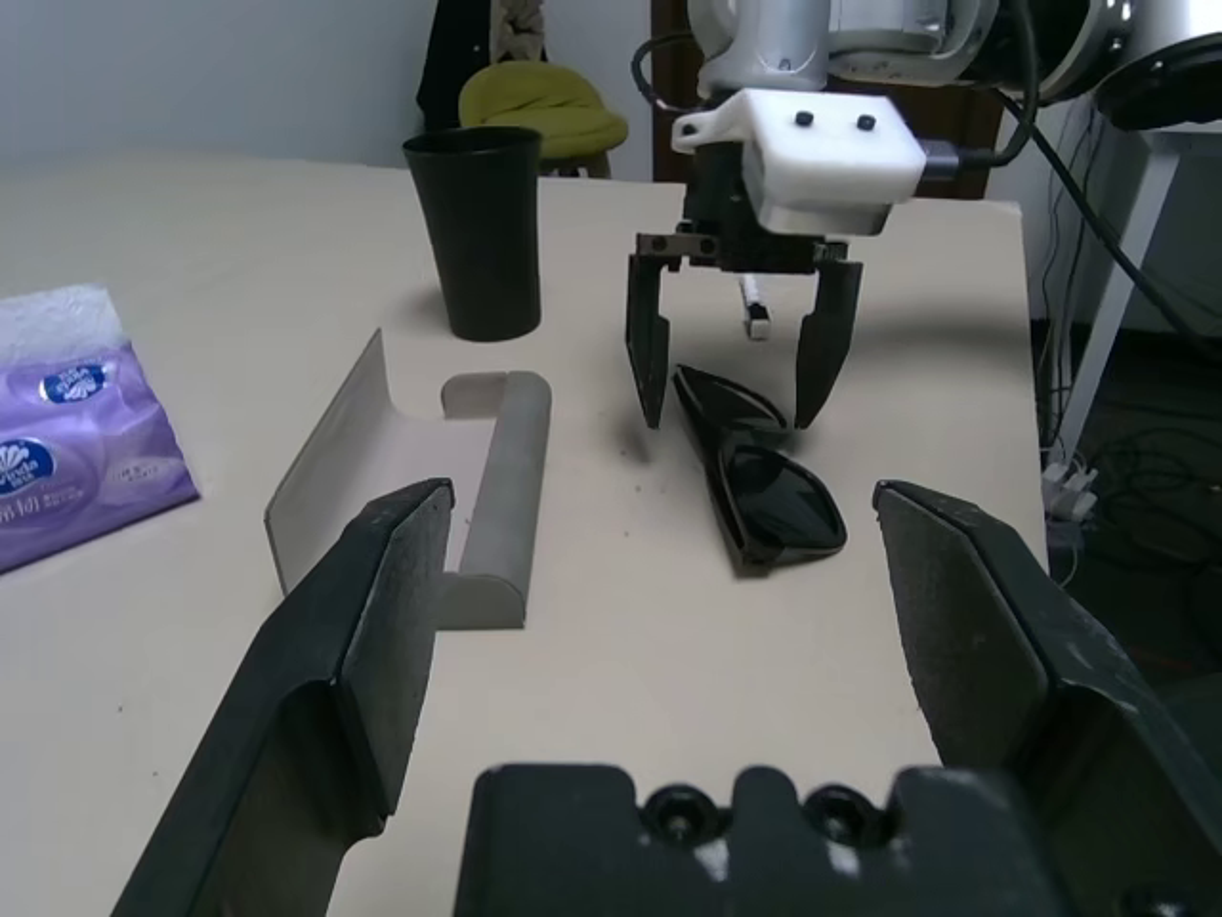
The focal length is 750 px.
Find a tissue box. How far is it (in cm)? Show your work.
Position in the image: (90, 457)
Endpoints: (10, 301), (100, 534)
Apparent size = √((100 − 10)² + (534 − 301)²) = 250 px
True size ≈ 10.6 cm
Depth = focal length × true size ÷ apparent size = 750 × 10.6 ÷ 250 = 31.8 cm
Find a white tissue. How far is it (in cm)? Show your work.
Position in the image: (69, 323)
Endpoints: (53, 291), (65, 359)
Apparent size = √((65 − 53)² + (359 − 291)²) = 69 px
True size ≈ 3.0 cm
Depth = focal length × true size ÷ apparent size = 750 × 3.0 ÷ 69 = 32.6 cm
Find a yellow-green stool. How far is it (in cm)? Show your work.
Position in the image: (548, 100)
Endpoints: (476, 74), (608, 150)
Apparent size = √((608 − 476)² + (150 − 74)²) = 152 px
True size ≈ 36.2 cm
Depth = focal length × true size ÷ apparent size = 750 × 36.2 ÷ 152 = 178.6 cm
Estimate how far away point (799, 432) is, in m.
0.37
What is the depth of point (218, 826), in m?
0.06
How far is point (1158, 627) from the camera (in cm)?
122.7
